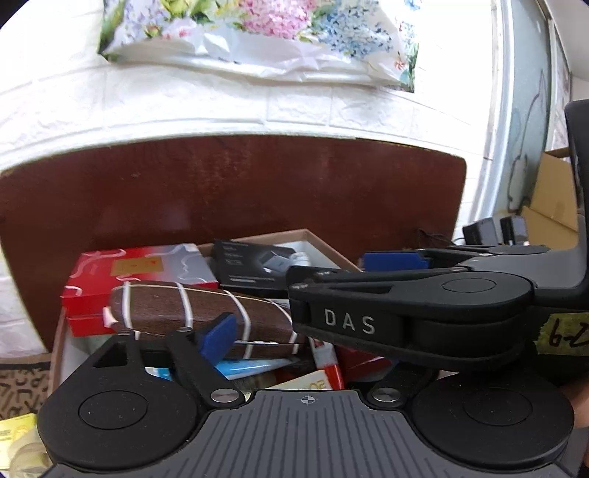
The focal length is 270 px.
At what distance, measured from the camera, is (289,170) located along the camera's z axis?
347 millimetres

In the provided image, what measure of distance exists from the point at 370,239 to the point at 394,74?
283mm

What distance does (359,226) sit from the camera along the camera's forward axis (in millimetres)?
451

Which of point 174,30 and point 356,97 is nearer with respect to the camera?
point 174,30

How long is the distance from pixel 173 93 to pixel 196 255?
0.189m

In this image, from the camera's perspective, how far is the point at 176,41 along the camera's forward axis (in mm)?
193

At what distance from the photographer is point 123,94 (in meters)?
0.218

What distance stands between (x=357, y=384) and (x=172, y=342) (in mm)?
157

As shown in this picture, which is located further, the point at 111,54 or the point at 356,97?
the point at 356,97

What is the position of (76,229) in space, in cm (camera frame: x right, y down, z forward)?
(-26.2, -2.3, 23.3)

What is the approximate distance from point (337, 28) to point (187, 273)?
343mm

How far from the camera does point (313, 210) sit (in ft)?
1.282

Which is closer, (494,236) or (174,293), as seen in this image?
(174,293)

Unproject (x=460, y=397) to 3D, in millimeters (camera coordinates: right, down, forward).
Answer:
(39, 37, 53)

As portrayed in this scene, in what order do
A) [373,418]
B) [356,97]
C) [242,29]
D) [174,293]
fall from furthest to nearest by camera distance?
[356,97] > [242,29] > [174,293] > [373,418]

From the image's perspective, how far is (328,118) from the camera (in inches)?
14.65

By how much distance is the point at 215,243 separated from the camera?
11.69 inches

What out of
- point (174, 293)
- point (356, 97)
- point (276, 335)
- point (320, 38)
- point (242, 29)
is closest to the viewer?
point (174, 293)

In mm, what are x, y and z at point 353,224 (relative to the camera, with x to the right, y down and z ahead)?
(78, -41, 442)

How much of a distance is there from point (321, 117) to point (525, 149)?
41.84 inches

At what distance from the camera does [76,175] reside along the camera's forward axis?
0.695 feet

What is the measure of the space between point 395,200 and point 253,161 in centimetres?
27.2

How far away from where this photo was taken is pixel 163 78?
235 mm
